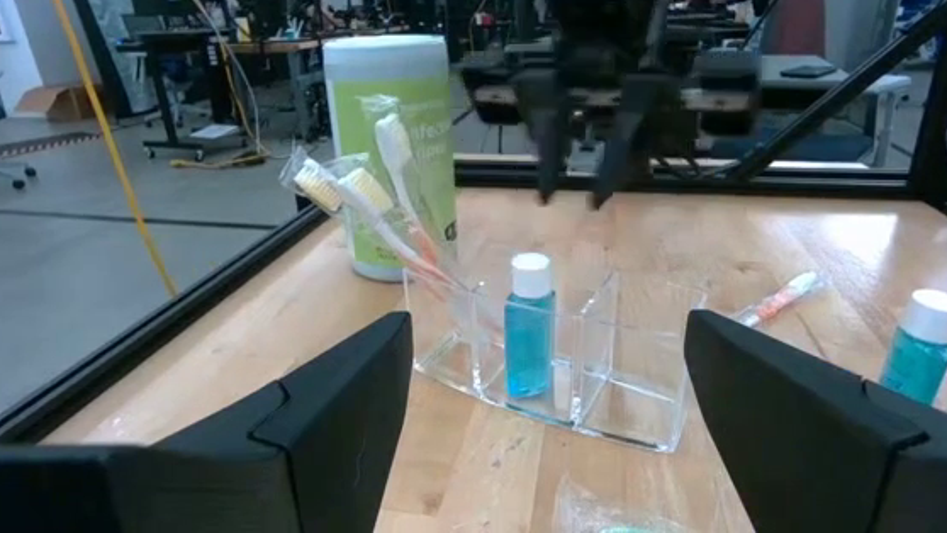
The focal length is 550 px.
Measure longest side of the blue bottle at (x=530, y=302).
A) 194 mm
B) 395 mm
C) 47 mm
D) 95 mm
D) 95 mm
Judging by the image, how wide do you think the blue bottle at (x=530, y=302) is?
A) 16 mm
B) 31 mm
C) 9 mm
B) 31 mm
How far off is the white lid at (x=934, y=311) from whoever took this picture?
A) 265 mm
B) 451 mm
A) 265 mm
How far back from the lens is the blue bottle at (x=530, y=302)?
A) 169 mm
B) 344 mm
B) 344 mm
